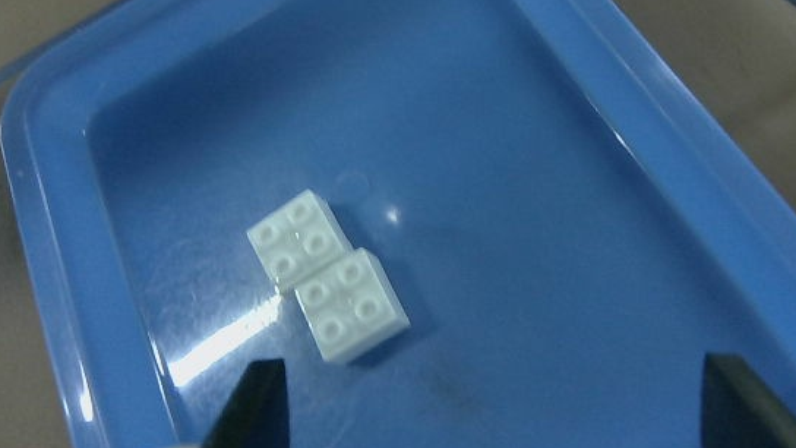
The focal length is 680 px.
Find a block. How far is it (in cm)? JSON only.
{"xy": [351, 306], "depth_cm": 25.6}
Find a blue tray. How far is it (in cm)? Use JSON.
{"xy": [400, 50], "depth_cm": 32.0}
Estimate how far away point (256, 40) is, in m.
0.342
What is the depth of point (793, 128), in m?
0.265
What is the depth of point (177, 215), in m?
0.312
